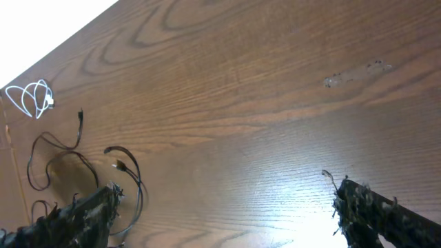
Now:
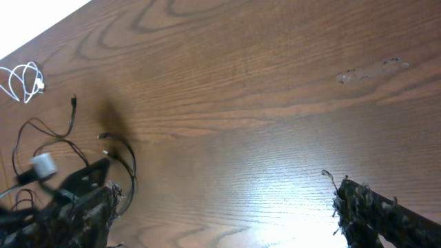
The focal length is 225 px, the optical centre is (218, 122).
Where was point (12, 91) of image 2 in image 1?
[25, 108]
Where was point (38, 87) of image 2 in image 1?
[48, 103]
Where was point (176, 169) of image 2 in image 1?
[177, 177]
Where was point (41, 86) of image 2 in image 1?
[51, 102]
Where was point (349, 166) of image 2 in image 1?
[341, 168]
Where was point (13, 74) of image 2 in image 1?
[25, 92]
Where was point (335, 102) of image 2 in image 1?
[324, 106]
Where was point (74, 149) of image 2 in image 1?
[83, 160]
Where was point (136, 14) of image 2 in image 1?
[134, 30]
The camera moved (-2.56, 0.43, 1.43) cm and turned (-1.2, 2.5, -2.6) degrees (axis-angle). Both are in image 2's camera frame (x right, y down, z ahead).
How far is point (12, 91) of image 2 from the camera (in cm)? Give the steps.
Same point in image 1: (25, 108)
Lens distortion: small
Without the rotation = (25, 108) rotated by (1.2, -2.5, 2.6) degrees = (8, 93)
Shift in x = 8 − 12 = -4 px, too small to triangulate
Estimated depth ≈ 69.6 cm
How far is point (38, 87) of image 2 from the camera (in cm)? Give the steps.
Same point in image 1: (48, 103)
Lens distortion: small
Without the rotation = (48, 103) rotated by (1.2, -2.5, 2.6) degrees = (33, 89)
Shift in x = 33 − 38 = -5 px, too small to triangulate
Estimated depth ≈ 62.7 cm
